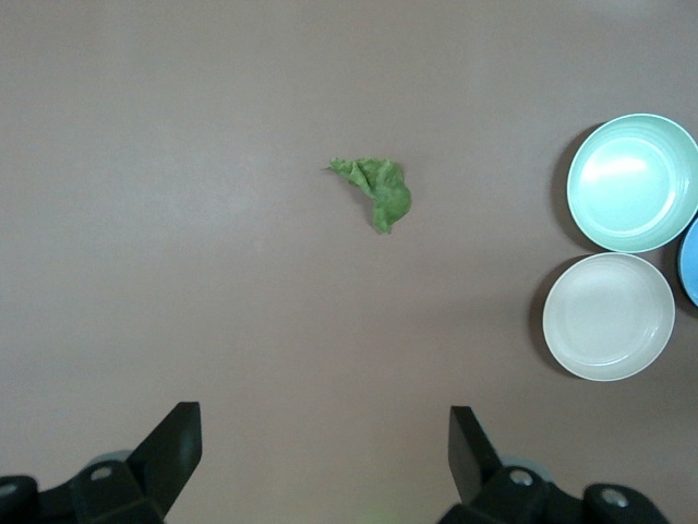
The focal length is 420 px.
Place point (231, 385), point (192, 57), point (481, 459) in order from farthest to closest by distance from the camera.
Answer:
point (231, 385), point (192, 57), point (481, 459)

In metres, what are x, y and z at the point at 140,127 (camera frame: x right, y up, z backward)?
(-0.315, 0.207, -0.623)

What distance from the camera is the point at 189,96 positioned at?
0.618 metres

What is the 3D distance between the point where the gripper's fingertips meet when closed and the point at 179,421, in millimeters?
56

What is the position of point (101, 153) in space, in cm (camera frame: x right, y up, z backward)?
(-37.5, 17.0, -62.8)

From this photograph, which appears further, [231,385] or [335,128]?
[231,385]

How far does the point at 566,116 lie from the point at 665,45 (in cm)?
16.8

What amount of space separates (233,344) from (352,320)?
0.626 ft

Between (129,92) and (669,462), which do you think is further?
(669,462)

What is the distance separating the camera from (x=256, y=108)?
0.619 metres

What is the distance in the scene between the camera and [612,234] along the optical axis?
628mm

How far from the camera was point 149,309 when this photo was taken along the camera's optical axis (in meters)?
0.657

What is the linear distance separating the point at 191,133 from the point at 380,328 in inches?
16.04

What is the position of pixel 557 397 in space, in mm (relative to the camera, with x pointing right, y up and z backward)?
(328, -209, -671)

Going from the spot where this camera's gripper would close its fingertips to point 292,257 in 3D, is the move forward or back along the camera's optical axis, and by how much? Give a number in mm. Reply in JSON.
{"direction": "forward", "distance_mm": 482}

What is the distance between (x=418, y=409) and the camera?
26.56 inches

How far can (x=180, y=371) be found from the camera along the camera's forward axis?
669 millimetres

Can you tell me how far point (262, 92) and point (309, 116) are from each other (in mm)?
77

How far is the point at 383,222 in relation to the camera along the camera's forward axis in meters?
0.623

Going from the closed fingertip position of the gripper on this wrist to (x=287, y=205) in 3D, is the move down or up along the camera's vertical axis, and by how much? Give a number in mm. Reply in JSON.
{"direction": "up", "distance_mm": 154}

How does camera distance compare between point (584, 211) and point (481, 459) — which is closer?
point (481, 459)

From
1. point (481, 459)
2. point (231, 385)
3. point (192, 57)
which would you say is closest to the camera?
point (481, 459)

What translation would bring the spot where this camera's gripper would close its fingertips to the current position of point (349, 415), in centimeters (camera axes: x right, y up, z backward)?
(0.6, -17.6, -51.2)

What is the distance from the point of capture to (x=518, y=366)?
665mm

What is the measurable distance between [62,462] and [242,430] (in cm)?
30.4

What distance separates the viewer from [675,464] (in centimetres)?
68.2
